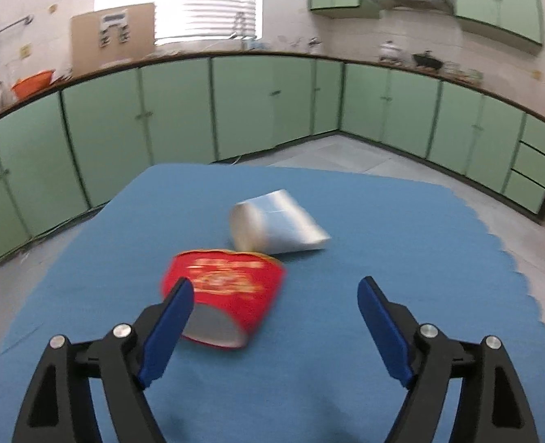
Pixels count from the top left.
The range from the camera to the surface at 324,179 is 0.379 m.
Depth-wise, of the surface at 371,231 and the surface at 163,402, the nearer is the surface at 163,402.
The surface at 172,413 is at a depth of 0.118 m.
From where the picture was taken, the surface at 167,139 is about 1.300 m away.
